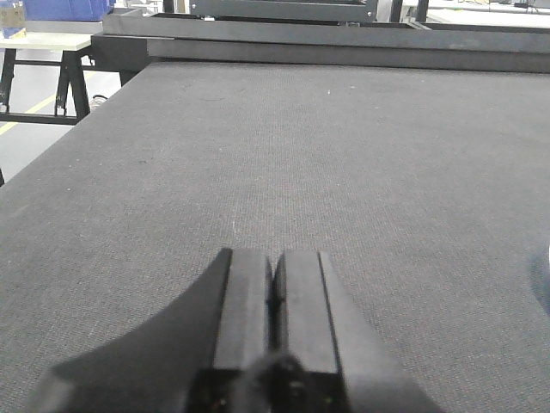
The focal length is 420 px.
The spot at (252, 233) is 0.0 centimetres above the tabletop.
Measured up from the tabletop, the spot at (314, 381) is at 13.4 centimetres.
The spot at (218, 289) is 13.2 centimetres above the tabletop.
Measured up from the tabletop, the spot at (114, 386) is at 14.4 centimetres.
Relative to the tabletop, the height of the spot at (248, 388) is 13.6 centimetres.
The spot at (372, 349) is 13.4 centimetres above the tabletop.
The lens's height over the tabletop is 19.4 centimetres.
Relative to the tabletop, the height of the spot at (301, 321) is 13.2 centimetres.
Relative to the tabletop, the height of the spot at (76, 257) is 0.0 centimetres.
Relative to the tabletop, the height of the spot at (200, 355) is 13.9 centimetres.
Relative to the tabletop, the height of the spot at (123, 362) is 14.0 centimetres.
